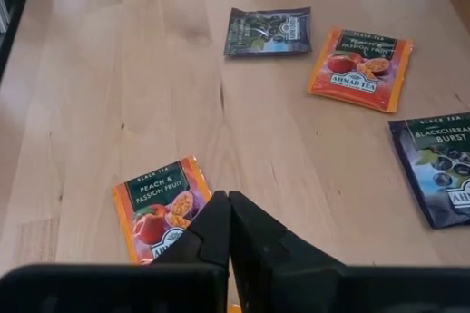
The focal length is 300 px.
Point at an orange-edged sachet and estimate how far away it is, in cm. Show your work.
Position in the image: (364, 58)
Opposite edges: (320, 56), (403, 77)
Size in pixels = sqrt((403 - 320)**2 + (77 - 56)**2) = 86 px
Physical size ~ 6.4 cm
Depth = focal length * physical size / size in pixels = 300 * 6.4 / 86 = 22.3 cm
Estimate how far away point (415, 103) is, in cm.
21.4
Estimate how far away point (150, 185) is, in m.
0.213
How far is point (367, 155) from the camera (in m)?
0.201
